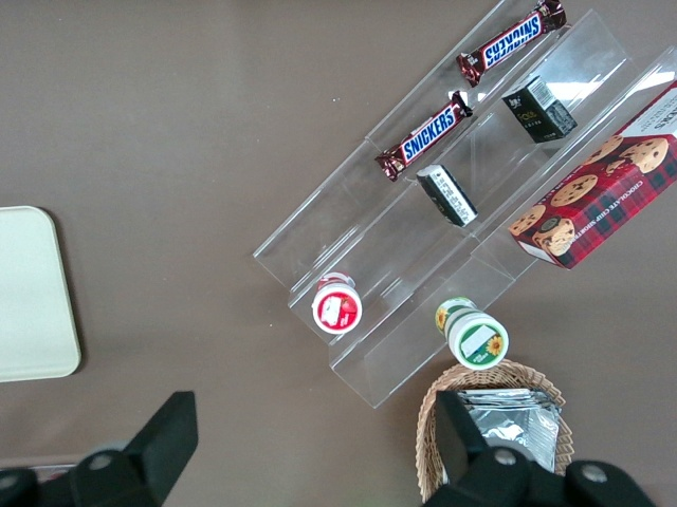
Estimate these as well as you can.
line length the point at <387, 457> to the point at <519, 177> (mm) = 467
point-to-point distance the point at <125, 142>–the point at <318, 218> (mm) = 281
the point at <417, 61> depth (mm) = 568
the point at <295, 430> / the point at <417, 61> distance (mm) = 566
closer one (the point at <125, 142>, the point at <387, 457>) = point at <125, 142>
